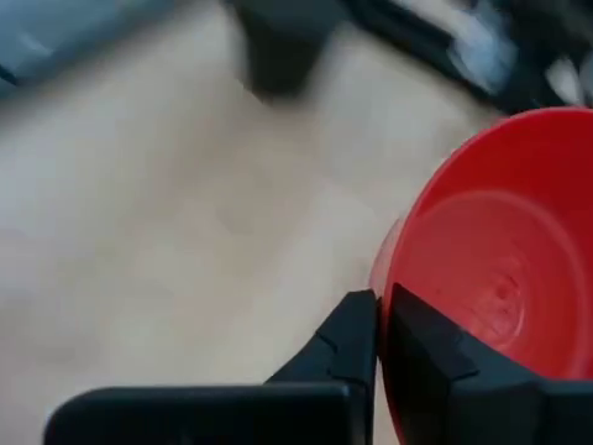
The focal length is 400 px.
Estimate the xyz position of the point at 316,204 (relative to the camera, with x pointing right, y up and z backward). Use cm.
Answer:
(1.8, 1.5, -34.2)

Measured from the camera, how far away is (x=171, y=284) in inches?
11.33

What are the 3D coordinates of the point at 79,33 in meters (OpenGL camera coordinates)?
(-0.195, 0.171, -0.382)

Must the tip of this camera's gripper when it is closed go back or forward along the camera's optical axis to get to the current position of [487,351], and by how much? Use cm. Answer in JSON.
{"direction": "back", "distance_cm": 4.4}

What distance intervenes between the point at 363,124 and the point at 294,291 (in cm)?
19.4

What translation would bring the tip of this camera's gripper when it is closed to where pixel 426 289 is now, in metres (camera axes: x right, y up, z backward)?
(0.025, -0.003, -0.028)

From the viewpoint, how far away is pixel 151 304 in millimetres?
279

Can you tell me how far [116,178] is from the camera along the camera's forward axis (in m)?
0.322

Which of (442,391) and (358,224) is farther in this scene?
(358,224)

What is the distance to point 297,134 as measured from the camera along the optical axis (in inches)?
14.90

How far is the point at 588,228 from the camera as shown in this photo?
0.463 ft

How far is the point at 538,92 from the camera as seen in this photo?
0.431 m

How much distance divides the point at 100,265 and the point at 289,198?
0.485 ft

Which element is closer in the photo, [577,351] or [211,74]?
[577,351]

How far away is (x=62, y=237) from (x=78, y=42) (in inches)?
7.73

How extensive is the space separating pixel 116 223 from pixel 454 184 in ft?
0.824

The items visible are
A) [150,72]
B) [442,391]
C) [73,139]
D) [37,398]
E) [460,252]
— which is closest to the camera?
[442,391]

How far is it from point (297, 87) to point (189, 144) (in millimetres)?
121

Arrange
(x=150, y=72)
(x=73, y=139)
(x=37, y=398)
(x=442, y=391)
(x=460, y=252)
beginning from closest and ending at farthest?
(x=442, y=391) → (x=460, y=252) → (x=37, y=398) → (x=73, y=139) → (x=150, y=72)

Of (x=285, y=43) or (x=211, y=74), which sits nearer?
(x=285, y=43)

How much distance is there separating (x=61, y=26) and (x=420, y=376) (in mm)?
438

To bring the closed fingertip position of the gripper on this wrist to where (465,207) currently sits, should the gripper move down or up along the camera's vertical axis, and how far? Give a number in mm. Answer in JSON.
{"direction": "up", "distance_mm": 26}

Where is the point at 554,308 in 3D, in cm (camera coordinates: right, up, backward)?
(10.0, -3.4, -14.6)

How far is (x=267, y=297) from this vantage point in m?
0.294

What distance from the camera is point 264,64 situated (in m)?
0.364

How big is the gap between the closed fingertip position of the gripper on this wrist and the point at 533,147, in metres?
0.076

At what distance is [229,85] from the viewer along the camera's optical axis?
0.393 m
